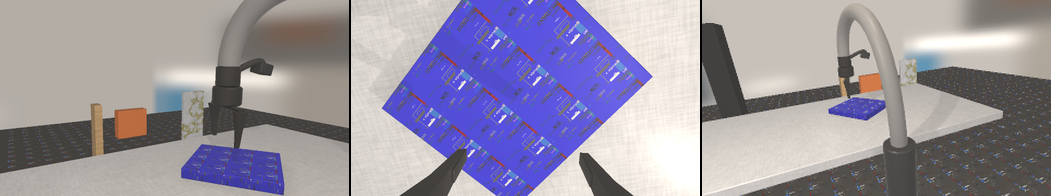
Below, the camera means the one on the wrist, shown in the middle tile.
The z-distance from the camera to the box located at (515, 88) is 7.9 in.
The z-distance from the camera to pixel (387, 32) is 8.5 in.
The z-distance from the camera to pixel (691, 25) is 8.0 in.
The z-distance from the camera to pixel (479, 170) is 8.8 in.
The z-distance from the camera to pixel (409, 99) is 8.2 in.
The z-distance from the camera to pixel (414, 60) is 8.7 in.
